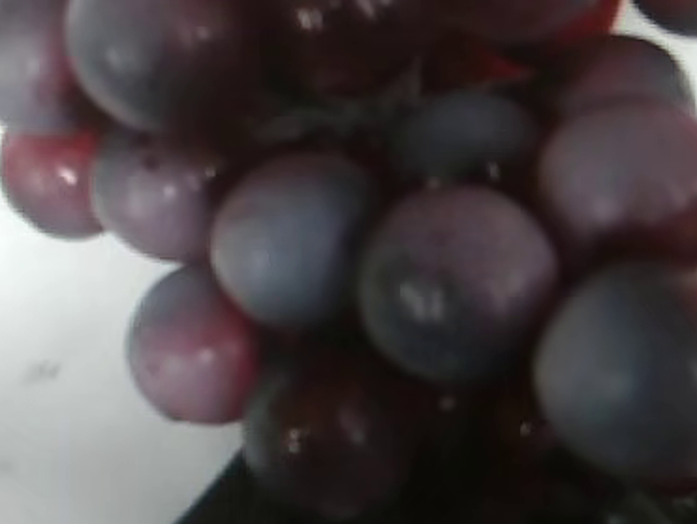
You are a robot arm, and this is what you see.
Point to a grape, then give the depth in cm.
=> (438, 269), 8.0 cm
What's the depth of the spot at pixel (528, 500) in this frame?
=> 9.6 cm
